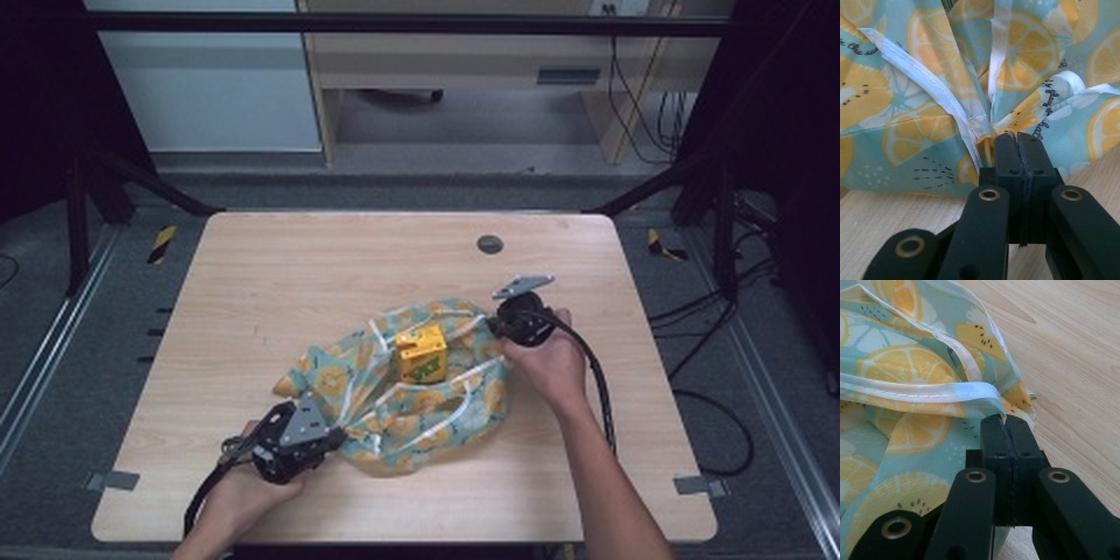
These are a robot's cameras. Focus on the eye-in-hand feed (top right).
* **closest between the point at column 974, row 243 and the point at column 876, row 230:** The point at column 974, row 243.
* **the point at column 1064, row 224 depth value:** 2.4 inches.
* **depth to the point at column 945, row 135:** 4.0 inches.
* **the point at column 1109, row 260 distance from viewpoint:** 1.9 inches.
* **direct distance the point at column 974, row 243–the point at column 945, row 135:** 2.1 inches.
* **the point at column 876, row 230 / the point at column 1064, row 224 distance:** 3.8 inches.
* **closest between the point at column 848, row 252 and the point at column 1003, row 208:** The point at column 1003, row 208.
